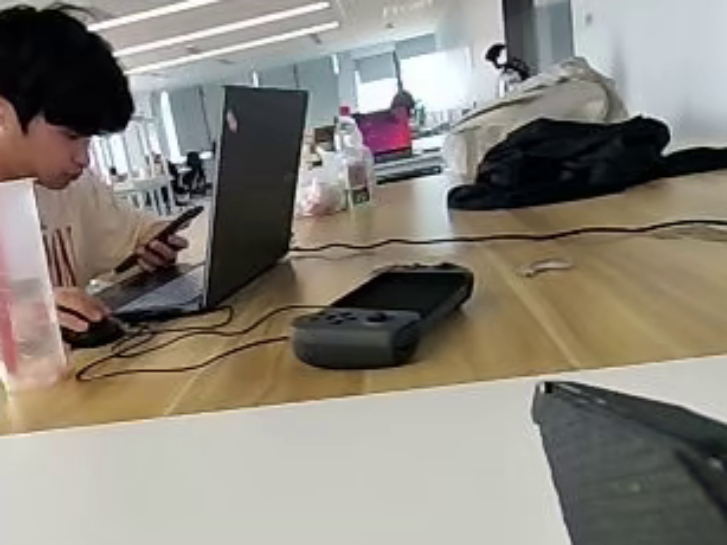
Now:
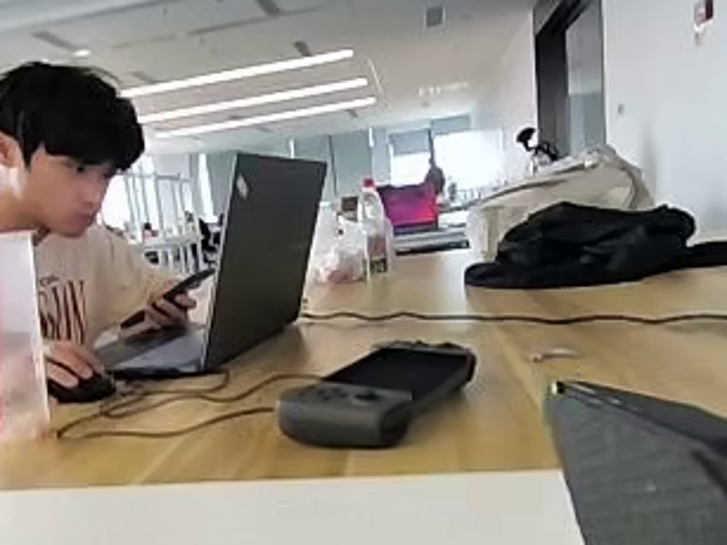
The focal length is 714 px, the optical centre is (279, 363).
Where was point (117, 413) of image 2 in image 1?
[130, 353]
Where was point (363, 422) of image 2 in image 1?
[377, 342]
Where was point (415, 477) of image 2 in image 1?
[431, 389]
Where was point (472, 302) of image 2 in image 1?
[457, 224]
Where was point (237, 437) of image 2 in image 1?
[253, 366]
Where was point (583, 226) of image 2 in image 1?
[562, 141]
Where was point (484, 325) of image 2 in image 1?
[472, 246]
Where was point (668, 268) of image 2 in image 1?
[647, 179]
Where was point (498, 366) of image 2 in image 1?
[493, 282]
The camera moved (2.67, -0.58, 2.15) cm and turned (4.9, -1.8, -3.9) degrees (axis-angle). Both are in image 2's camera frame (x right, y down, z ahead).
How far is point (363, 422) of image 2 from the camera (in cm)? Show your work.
In image 1: (377, 342)
Lens distortion: small
With the camera's turn undone = (377, 342) rotated by (-4.9, 1.8, 3.9) degrees = (399, 411)
Parallax in x = 399 - 363 = 36 px
Pixels from centre = 399 - 279 = 120 px
Depth = (focal length * move right - pixels from centre * move ahead) / parallax = (714 * 2.67 - 120 * 2.15) / 36 = (1906.38 - 258) / 36 = 1648.38 / 36 = 45.8 cm
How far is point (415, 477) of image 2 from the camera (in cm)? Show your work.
In image 1: (431, 389)
Lens distortion: small
With the camera's turn undone = (431, 389) rotated by (-4.9, 1.8, 3.9) degrees = (452, 462)
Parallax in x = 452 - 415 = 37 px
Pixels from centre = 452 - 279 = 173 px
Depth = (focal length * move right - pixels from centre * move ahead) / parallax = (714 * 2.67 - 173 * 2.15) / 37 = (1906.38 - 371.95) / 37 = 1534.43 / 37 = 41.5 cm
